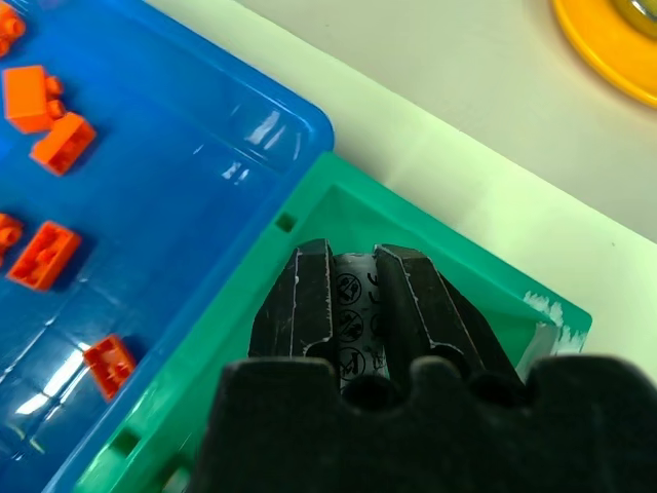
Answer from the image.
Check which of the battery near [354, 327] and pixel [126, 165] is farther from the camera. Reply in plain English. Of the battery near [354, 327] and pixel [126, 165], the one sitting further away is pixel [126, 165].
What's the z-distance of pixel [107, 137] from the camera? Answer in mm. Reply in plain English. Pixel [107, 137] appears at a camera distance of 228 mm.
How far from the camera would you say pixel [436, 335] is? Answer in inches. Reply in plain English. The distance between the lens and pixel [436, 335] is 2.6 in.
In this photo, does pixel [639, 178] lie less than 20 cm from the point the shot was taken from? no
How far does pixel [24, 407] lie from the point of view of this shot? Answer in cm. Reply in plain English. The camera sees pixel [24, 407] at a depth of 18.9 cm.
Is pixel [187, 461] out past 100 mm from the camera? yes
